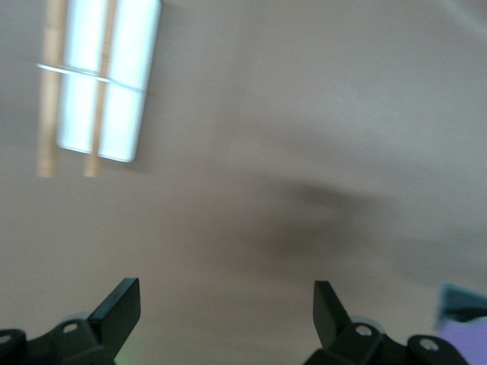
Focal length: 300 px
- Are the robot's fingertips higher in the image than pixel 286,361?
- yes
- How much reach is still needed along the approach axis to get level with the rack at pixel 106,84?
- 191 millimetres
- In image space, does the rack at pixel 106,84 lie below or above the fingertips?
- above
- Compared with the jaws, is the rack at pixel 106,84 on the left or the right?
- left
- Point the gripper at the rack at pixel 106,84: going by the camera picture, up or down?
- up
